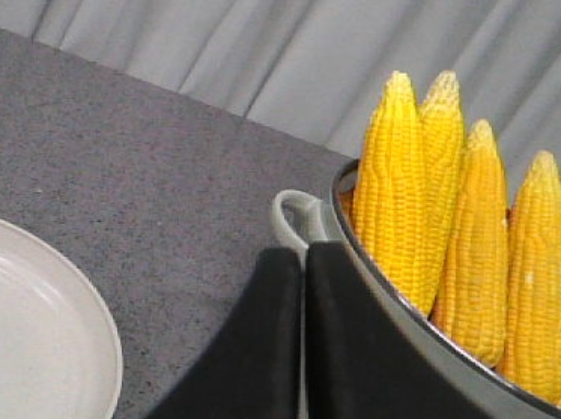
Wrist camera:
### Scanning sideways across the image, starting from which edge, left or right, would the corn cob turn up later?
left

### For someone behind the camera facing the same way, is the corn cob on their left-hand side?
no

